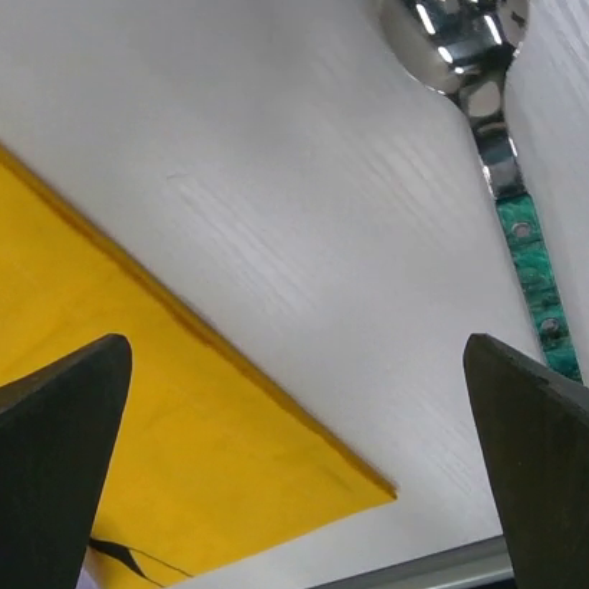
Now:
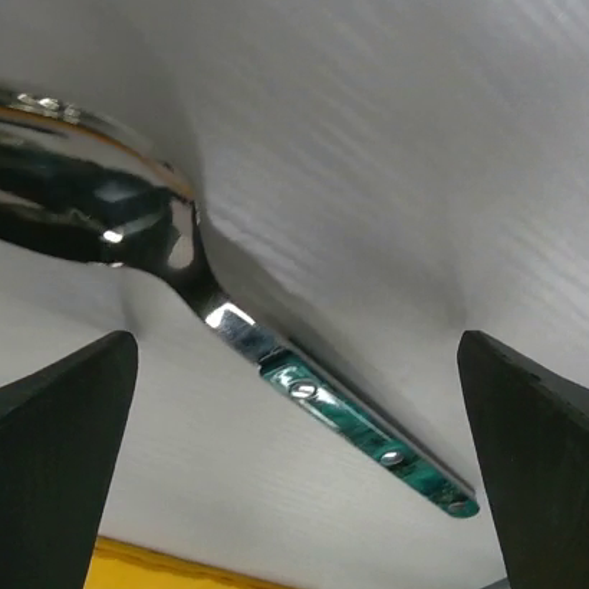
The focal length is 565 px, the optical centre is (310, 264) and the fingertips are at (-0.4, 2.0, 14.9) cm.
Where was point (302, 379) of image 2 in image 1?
[522, 222]
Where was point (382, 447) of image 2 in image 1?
[549, 311]
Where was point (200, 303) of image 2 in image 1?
[485, 137]
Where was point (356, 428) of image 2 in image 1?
[537, 284]
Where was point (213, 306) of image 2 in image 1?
[491, 146]
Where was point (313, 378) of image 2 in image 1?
[532, 223]
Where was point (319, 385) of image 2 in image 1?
[533, 230]
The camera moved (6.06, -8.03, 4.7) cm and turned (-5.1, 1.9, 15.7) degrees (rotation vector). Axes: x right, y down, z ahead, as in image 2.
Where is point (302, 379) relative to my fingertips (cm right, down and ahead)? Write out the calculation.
Same point in image 1: (522, 222)
Lens distortion: small
Without the rotation = (522, 222) rotated by (5.1, -1.9, -15.7) degrees = (478, 119)
Parallax in y = 119 - 379 = -260 px
Pixels from centre = 119 - 264 = -145 px
Depth = (focal length × move down - pixels from centre × move ahead) / parallax = (565 × (-8.03) - (-145) × 4.7) / (-260) = (-4536.95 - (-681.5)) / (-260) = -3855.45 / (-260) = 14.8 cm
Right of the camera = (x - centre x) × depth / focal length = (302 - 310) × 14.8 / 565 = -0.2 cm
Down from the camera = (y - centre y) × depth / focal length = (379 - 264) × 14.8 / 565 = 3.0 cm
From the fingertips = (right, down, depth) - fingertips = (-0.2, 3.0, 14.8) - (-0.4, 2.0, 14.9) = (0.2, 1.0, -0.1) cm
If I closed now, would that point be between the fingertips? yes
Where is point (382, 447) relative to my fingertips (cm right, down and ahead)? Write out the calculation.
Same point in image 1: (549, 311)
Lens distortion: small
Without the rotation = (549, 311) rotated by (5.1, -1.9, -15.7) degrees = (525, 198)
Parallax in y = 198 - 447 = -249 px
Pixels from centre = 198 - 264 = -66 px
Depth = (focal length × move down - pixels from centre × move ahead) / parallax = (565 × (-8.03) - (-66) × 4.7) / (-249) = (-4536.95 - (-310.2)) / (-249) = -4226.75 / (-249) = 17.0 cm
Right of the camera = (x - centre x) × depth / focal length = (382 - 310) × 17.0 / 565 = 2.2 cm
Down from the camera = (y - centre y) × depth / focal length = (447 - 264) × 17.0 / 565 = 5.5 cm
From the fingertips = (right, down, depth) - fingertips = (2.2, 5.5, 17.0) - (-0.4, 2.0, 14.9) = (2.6, 3.5, 2.1) cm
If I closed now, would that point be between the fingertips? no
